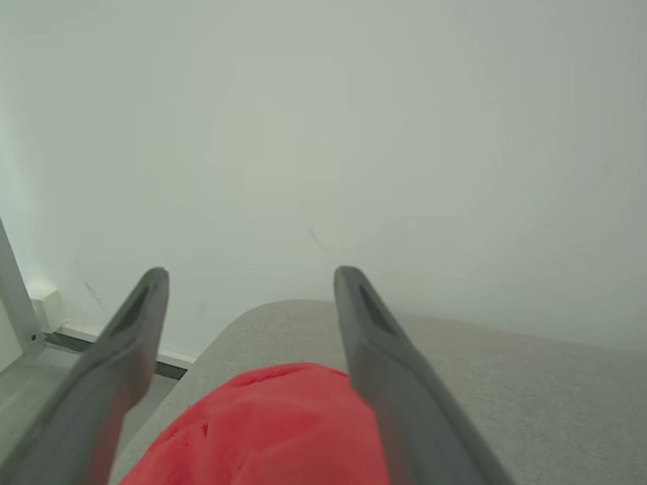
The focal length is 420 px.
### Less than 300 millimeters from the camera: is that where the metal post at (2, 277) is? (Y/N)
N

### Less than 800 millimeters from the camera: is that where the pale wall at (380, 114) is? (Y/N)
Y

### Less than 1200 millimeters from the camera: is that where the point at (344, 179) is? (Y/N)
Y

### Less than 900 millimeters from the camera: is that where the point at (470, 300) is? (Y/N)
Y

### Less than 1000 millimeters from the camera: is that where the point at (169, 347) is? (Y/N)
Y

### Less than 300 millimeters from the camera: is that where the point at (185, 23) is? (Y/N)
N

